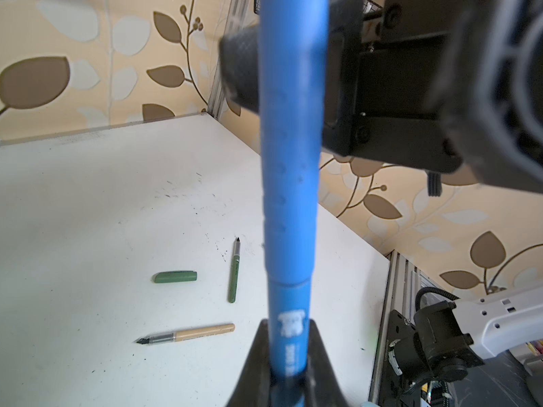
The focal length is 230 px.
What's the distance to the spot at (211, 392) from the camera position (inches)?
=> about 11.4 in
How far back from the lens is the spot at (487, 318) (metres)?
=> about 0.294 m
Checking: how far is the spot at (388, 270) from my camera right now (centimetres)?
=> about 58.0 cm
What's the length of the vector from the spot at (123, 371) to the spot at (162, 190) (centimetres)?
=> about 29.0 cm
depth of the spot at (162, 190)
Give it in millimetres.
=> about 474 mm
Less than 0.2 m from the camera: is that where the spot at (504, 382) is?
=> no
